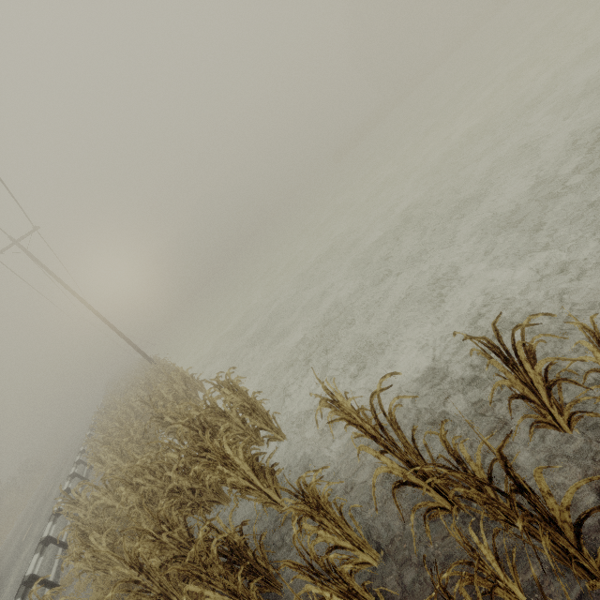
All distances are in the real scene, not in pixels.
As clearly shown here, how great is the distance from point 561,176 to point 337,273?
7112 mm

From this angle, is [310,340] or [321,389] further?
[310,340]

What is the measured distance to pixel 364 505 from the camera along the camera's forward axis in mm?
4109

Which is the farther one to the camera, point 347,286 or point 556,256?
point 347,286

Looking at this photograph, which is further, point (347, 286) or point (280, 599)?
point (347, 286)

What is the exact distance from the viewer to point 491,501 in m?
2.04

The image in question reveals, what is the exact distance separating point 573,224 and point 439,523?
17.1 ft

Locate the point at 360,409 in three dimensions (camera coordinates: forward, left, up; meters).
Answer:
(4.23, -0.85, -1.54)

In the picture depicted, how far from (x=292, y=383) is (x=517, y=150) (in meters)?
9.14

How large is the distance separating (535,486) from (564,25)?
2190 centimetres

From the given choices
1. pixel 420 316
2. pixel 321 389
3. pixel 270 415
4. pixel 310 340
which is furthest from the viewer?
pixel 310 340

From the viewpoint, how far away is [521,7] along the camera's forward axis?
2958 centimetres

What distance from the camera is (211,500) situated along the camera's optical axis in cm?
609

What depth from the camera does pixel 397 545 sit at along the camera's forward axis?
3.47 m

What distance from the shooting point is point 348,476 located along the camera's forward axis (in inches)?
183

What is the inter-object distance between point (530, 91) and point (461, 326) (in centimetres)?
1180

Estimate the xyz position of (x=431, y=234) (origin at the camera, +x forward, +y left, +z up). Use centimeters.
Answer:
(855, -376, 186)

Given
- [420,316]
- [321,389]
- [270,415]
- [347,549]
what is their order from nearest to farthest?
[347,549] → [420,316] → [321,389] → [270,415]

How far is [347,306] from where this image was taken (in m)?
9.14

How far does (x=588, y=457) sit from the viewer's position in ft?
9.40
